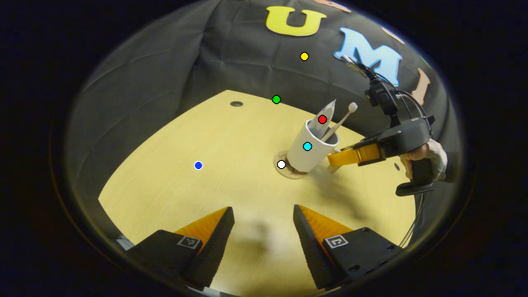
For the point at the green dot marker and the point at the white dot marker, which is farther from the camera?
the point at the green dot marker
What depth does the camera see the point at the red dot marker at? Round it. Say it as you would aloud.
twenty-four centimetres
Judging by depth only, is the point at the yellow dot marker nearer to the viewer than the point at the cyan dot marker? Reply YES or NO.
NO
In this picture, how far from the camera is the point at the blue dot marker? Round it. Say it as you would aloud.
thirty centimetres
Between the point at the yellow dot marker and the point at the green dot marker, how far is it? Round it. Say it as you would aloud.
thirty-seven centimetres
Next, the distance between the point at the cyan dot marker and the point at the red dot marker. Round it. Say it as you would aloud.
seven centimetres
